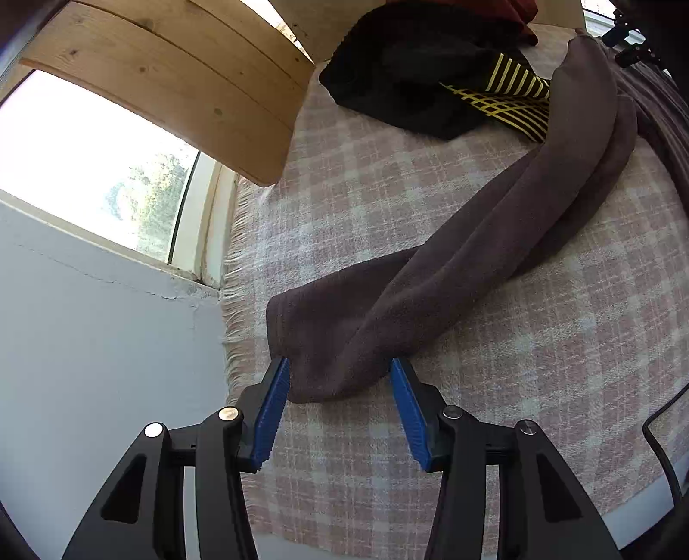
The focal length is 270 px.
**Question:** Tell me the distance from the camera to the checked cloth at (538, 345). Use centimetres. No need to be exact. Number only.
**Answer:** 12

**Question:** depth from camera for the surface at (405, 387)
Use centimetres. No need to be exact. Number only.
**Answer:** 10

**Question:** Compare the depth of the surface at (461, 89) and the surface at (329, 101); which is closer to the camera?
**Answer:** surface at (461, 89)

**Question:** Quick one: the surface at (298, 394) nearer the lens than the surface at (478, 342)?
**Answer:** nope

